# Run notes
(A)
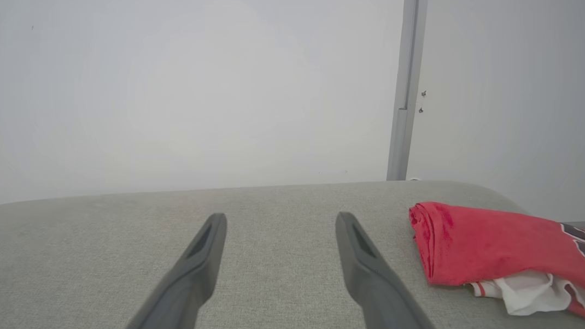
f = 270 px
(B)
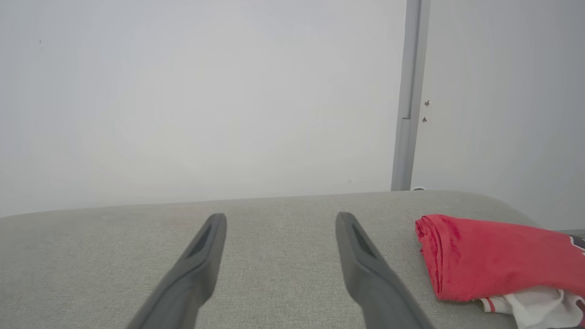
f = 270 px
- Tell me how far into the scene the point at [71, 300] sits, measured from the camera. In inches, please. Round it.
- 11 inches
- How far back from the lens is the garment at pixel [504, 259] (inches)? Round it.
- 10 inches
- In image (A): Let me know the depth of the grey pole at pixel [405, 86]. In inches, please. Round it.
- 25 inches
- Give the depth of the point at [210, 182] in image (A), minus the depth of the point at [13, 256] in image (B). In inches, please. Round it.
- 13 inches
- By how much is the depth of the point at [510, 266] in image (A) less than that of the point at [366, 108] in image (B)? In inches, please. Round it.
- 16 inches
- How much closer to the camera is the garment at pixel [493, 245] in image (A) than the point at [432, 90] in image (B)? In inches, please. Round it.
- 16 inches
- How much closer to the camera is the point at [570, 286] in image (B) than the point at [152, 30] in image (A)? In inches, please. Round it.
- 13 inches
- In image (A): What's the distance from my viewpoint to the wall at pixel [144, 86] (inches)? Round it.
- 24 inches
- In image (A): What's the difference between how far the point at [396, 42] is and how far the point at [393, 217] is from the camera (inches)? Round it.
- 9 inches
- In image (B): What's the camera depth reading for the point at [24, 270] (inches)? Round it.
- 13 inches
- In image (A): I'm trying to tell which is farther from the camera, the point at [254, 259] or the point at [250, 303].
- the point at [254, 259]
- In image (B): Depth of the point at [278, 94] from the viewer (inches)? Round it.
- 24 inches
